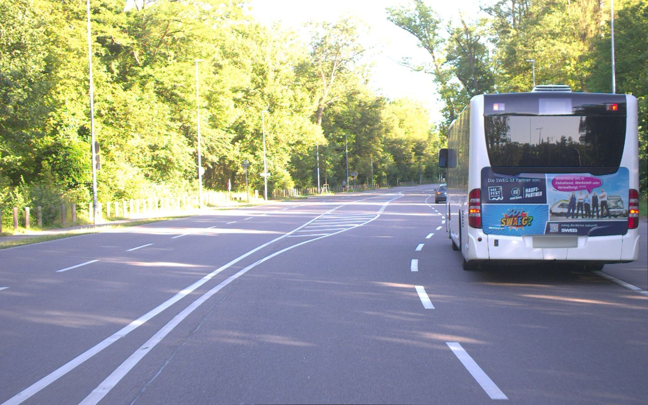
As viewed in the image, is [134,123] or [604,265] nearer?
[604,265]

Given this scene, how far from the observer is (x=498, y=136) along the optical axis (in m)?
16.4

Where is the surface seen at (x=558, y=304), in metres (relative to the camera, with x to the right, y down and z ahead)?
(3.07, 1.37, 15.01)

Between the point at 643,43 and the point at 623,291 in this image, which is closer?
the point at 623,291

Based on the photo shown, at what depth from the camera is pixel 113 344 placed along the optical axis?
11.2 metres

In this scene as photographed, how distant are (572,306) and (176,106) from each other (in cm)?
6391

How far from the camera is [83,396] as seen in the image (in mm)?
8479

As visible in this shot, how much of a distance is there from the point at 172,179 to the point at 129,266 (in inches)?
2275

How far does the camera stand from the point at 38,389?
28.3 feet

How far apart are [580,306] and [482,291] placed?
211 cm

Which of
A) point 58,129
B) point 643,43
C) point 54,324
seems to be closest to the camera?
point 54,324

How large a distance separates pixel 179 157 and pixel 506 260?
62.3 metres

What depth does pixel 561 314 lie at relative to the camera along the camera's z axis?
45.8ft

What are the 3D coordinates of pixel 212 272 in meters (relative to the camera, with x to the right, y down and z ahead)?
(-1.90, 1.27, 19.98)

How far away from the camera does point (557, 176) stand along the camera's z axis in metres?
16.4

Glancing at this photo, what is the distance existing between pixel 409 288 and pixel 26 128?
31500 millimetres

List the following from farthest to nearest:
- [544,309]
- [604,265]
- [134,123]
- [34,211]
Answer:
[134,123] → [34,211] → [604,265] → [544,309]

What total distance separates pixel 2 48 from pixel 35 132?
1467 cm

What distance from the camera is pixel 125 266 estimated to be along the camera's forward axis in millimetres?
21377

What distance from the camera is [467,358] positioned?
10414 mm

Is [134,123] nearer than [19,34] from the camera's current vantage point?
No

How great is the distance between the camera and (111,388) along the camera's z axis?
882cm

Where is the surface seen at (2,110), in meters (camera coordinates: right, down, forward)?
(-10.76, -2.96, 38.99)
